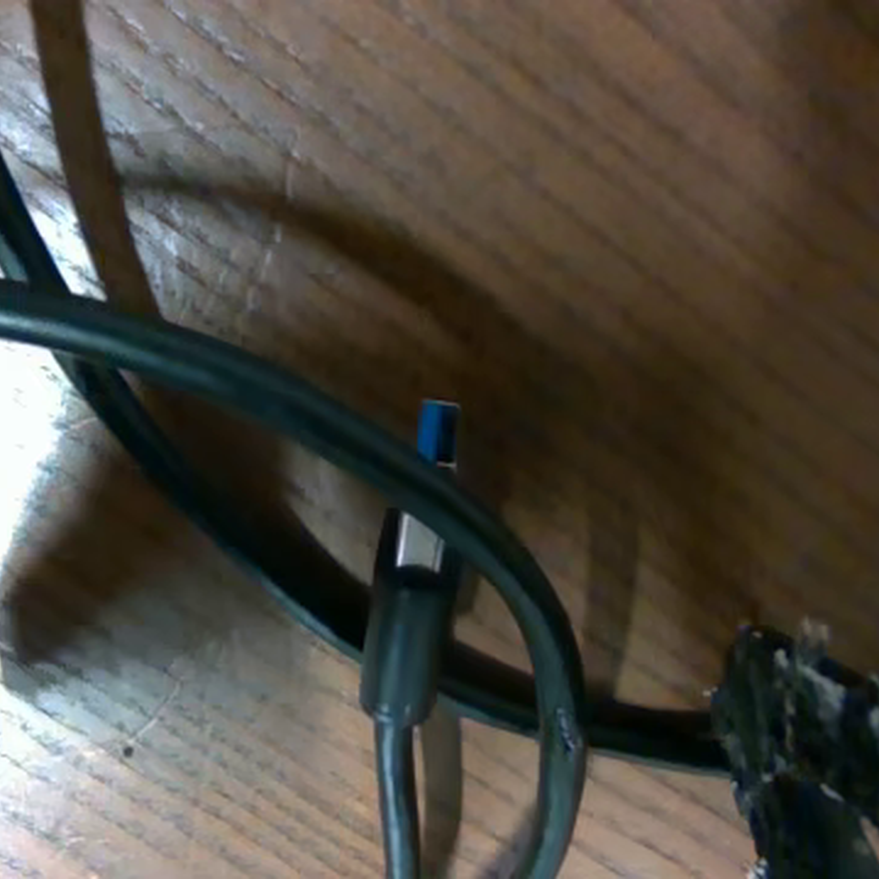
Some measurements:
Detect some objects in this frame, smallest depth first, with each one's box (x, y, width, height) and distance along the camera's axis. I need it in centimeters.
- black USB connector: [361, 400, 103, 479], 7.9 cm
- black cable: [374, 720, 46, 159], 9.5 cm

